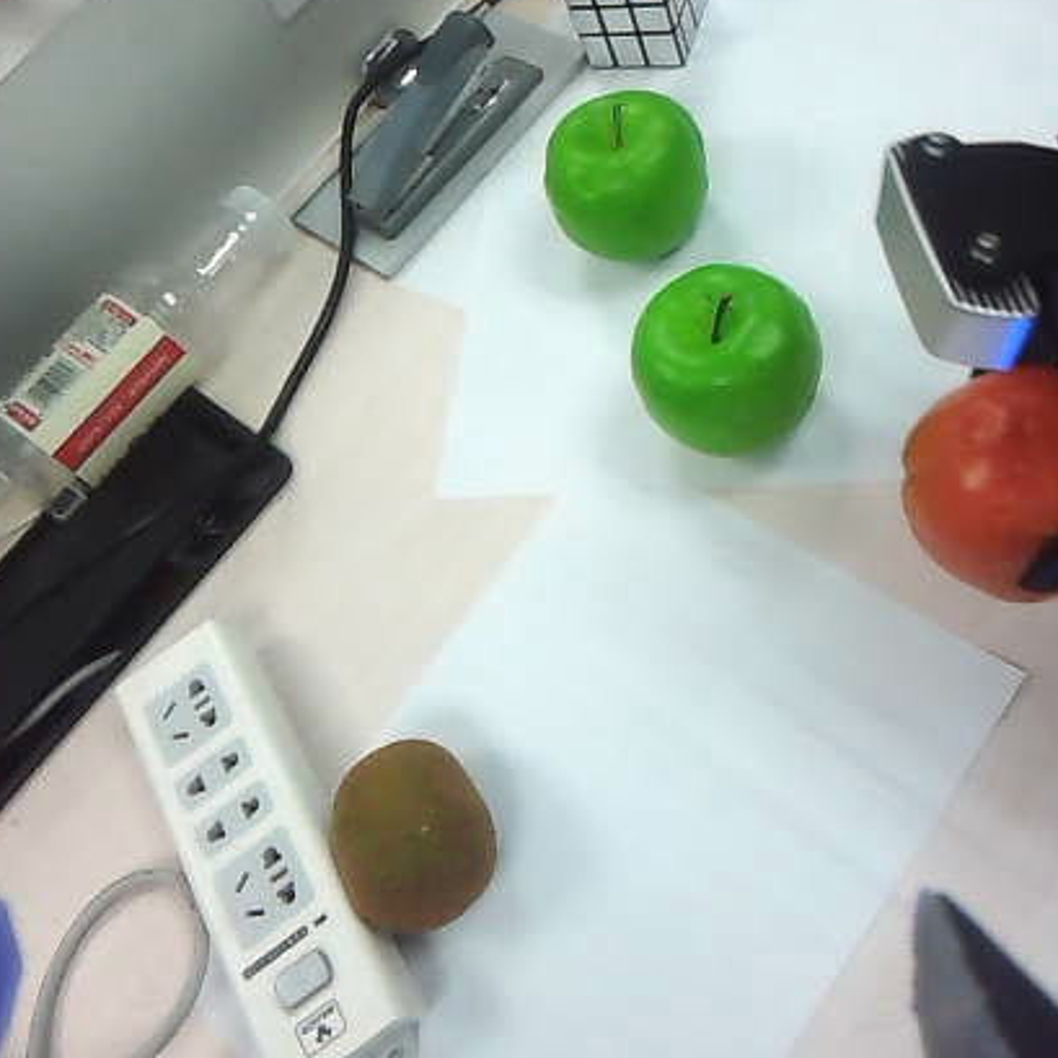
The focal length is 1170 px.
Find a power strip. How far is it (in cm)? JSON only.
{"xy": [319, 981], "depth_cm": 43.6}
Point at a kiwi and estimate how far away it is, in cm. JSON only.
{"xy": [410, 836], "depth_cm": 43.6}
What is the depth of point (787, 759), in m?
0.460
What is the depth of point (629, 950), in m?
0.444
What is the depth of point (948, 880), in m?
0.423
